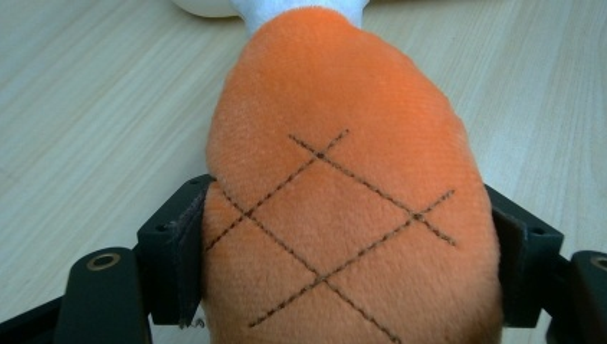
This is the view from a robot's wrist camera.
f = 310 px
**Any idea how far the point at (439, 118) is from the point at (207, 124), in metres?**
Roughly 0.123 m.

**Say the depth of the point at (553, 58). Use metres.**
Roughly 0.182 m.

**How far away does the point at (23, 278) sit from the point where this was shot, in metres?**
Roughly 0.133 m.

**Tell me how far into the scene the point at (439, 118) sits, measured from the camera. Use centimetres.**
Roughly 7.0 cm.

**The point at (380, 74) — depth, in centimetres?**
Roughly 7.2 cm.

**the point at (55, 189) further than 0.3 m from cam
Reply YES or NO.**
NO.

